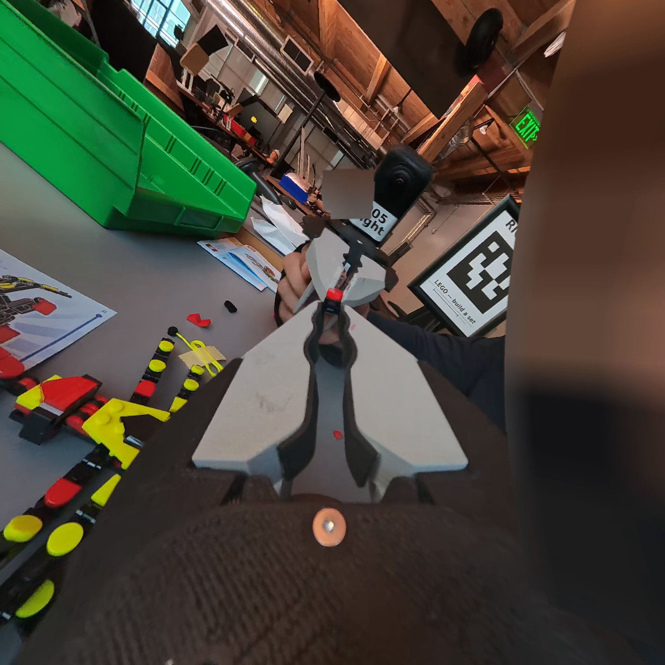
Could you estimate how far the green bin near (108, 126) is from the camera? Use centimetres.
approx. 22 cm
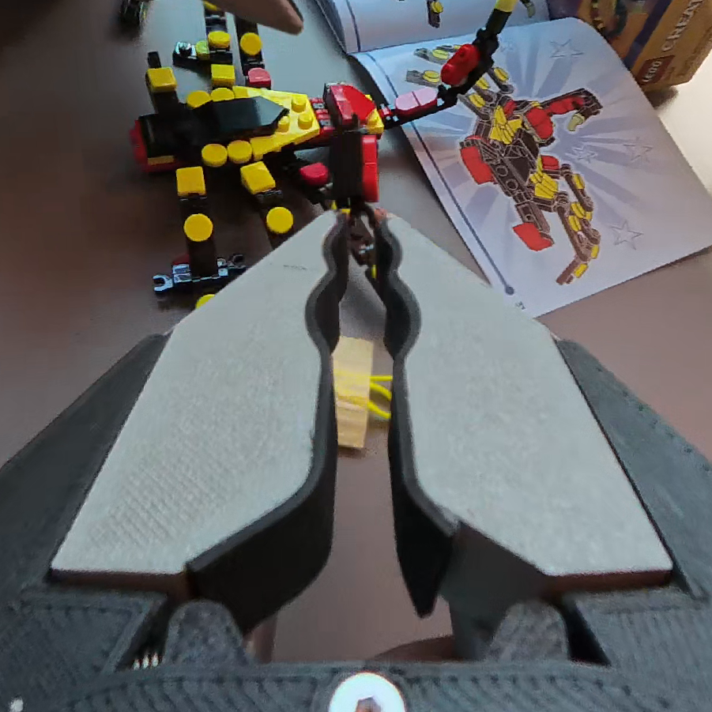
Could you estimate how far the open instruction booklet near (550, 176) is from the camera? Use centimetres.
approx. 23 cm
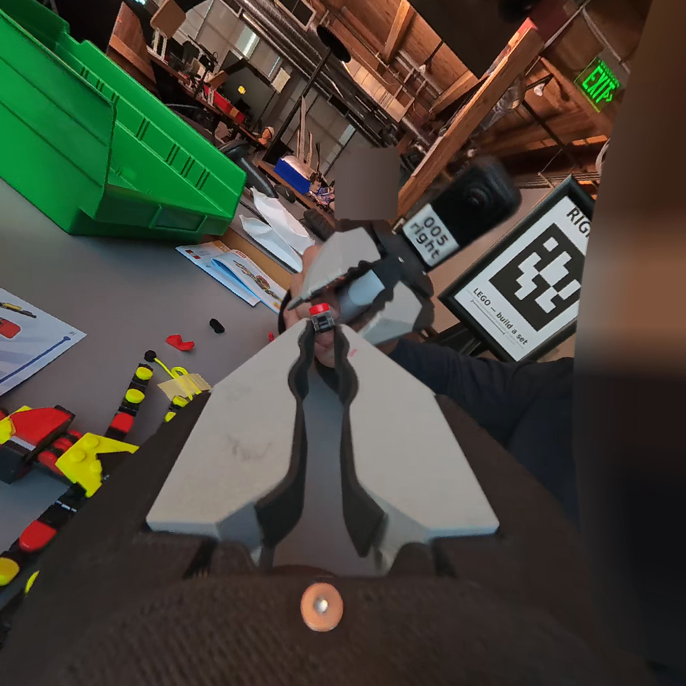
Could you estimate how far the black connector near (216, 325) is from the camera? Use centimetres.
approx. 31 cm
